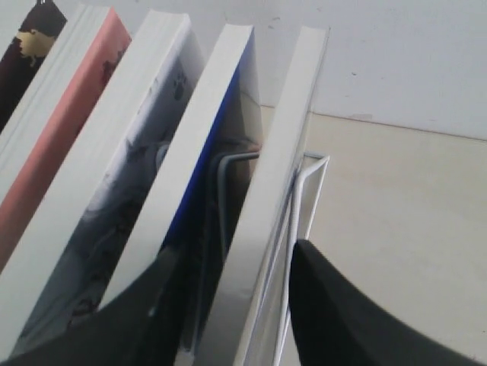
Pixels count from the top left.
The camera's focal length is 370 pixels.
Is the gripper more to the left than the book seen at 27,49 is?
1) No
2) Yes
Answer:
1)
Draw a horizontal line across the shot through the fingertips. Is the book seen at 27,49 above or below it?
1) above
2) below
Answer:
1)
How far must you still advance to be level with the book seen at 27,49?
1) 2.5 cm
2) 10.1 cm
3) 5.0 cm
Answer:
2)
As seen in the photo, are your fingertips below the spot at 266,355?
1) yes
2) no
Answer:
2)
